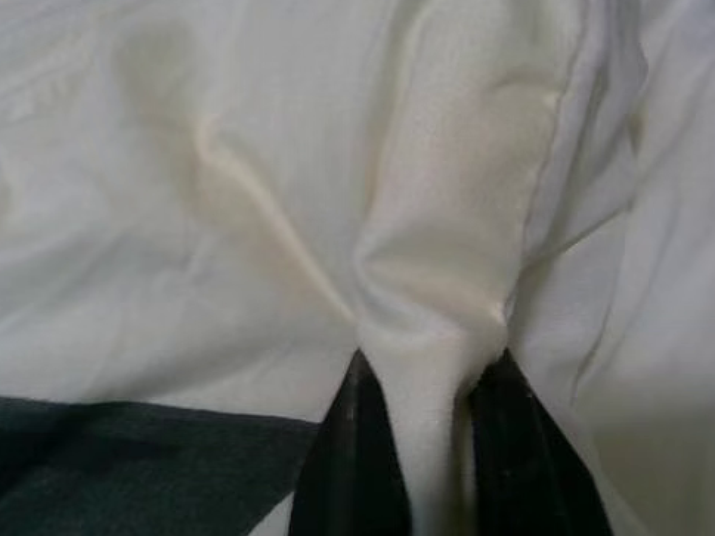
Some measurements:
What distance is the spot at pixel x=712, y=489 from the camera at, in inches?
Roughly 4.5 in from the viewpoint.

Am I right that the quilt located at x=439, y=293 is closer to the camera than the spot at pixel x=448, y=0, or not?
Yep.

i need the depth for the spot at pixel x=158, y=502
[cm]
The spot at pixel x=158, y=502 sits about 11.5 cm away.

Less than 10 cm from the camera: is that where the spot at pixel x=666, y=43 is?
Nope.

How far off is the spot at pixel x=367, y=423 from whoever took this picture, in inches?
2.8 in or so.

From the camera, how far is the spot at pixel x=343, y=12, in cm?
I'd estimate 11.4 cm.

